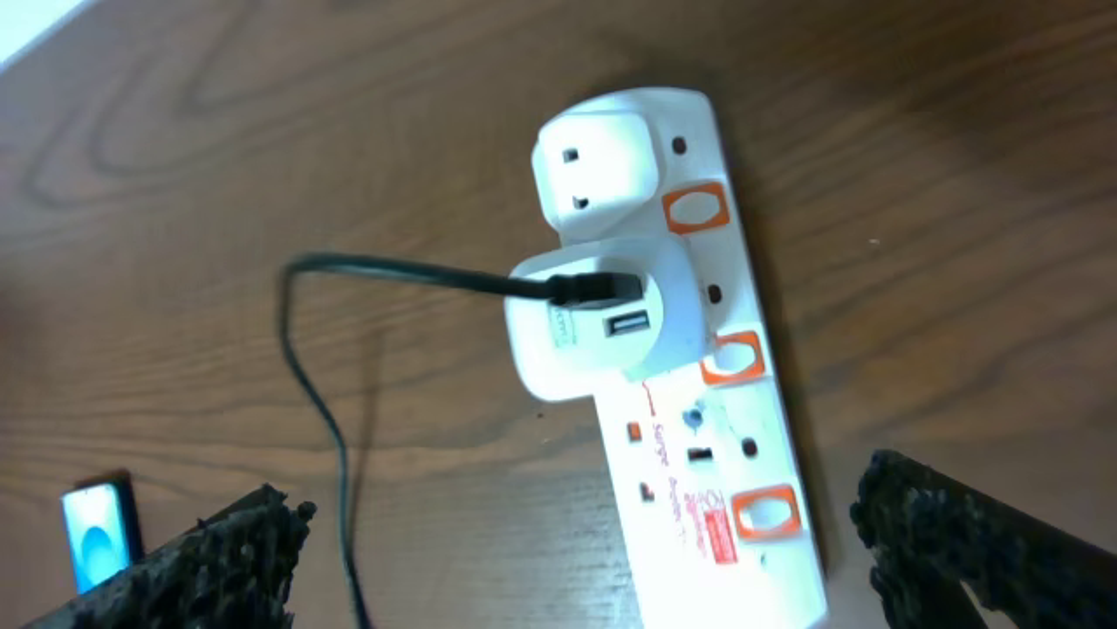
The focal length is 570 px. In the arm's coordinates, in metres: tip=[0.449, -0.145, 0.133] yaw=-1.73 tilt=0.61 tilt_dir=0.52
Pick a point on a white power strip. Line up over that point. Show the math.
White power strip: pixel (707, 486)
Going straight down, the gripper lands at: (685, 420)
Error right in the picture ≈ 0.008 m
Error up in the picture ≈ -0.022 m
Picture right, in the arm's axes = (cos(yaw), sin(yaw)) = (cos(-1.73), sin(-1.73)) = (-0.159, -0.987)
Picture up, in the arm's axes = (-sin(yaw), cos(yaw)) = (0.987, -0.159)
Move = error right · picture right + error up · picture up = 0.008 · (-0.159, -0.987) + (-0.022) · (0.987, -0.159) = (-0.023, -0.004) m
Goal = tip + move = (0.449, -0.145) + (-0.023, -0.004) = (0.426, -0.149) m
Distance to move = √((-0.023)² + (-0.004)²) = 0.023 m
Lined up before moving (within 0.02 m)? 0.023 ≥ 0.02, so no
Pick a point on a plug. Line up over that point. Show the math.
Plug: pixel (583, 348)
Going straight down, the gripper lands at: (685, 420)
Error right in the picture ≈ -0.026 m
Error up in the picture ≈ 0.026 m
Picture right, in the arm's axes = (cos(yaw), sin(yaw)) = (cos(-1.73), sin(-1.73)) = (-0.159, -0.987)
Picture up, in the arm's axes = (-sin(yaw), cos(yaw)) = (0.987, -0.159)
Move = error right · picture right + error up · picture up = -0.026 · (-0.159, -0.987) + 0.026 · (0.987, -0.159) = (0.030, 0.022) m
Goal = tip + move = (0.449, -0.145) + (0.030, 0.022) = (0.479, -0.123) m
Distance to move = √(0.030² + 0.022²) = 0.037 m
Lined up before moving (within 0.02 m)? 0.037 ≥ 0.02, so no
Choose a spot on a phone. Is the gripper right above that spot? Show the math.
Phone: pixel (98, 505)
Going straight down, the gripper lands at: (685, 420)
Error right in the picture ≈ -0.409 m
Error up in the picture ≈ -0.091 m
Picture right, in the arm's axes = (cos(yaw), sin(yaw)) = (cos(-1.73), sin(-1.73)) = (-0.159, -0.987)
Picture up, in the arm's axes = (-sin(yaw), cos(yaw)) = (0.987, -0.159)
Move = error right · picture right + error up · picture up = -0.409 · (-0.159, -0.987) + (-0.091) · (0.987, -0.159) = (-0.025, 0.418) m
Goal = tip + move = (0.449, -0.145) + (-0.025, 0.418) = (0.424, 0.273) m
Distance to move = √((-0.025)² + 0.418²) = 0.419 m
Lined up (within 0.02 m)? 0.419 ≥ 0.02, so no
